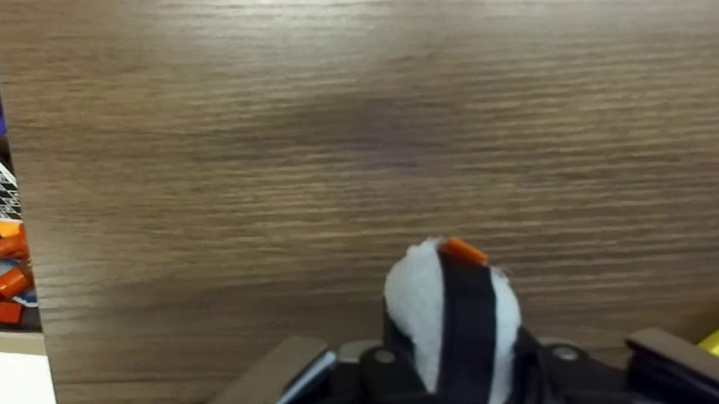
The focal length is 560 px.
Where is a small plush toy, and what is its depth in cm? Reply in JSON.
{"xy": [453, 319], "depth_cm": 14.2}
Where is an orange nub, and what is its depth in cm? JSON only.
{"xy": [456, 252], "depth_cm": 15.8}
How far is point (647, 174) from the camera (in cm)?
20.7
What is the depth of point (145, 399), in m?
0.24
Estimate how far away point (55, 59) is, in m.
0.20
